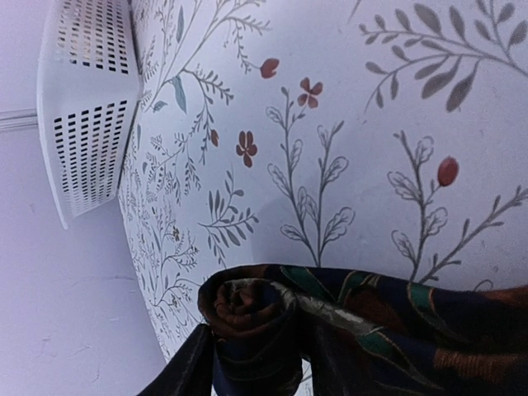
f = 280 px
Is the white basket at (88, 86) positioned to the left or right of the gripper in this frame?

left

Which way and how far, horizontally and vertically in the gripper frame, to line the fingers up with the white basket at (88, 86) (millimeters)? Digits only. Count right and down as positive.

[-157, -85]

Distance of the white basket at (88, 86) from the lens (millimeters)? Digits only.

209

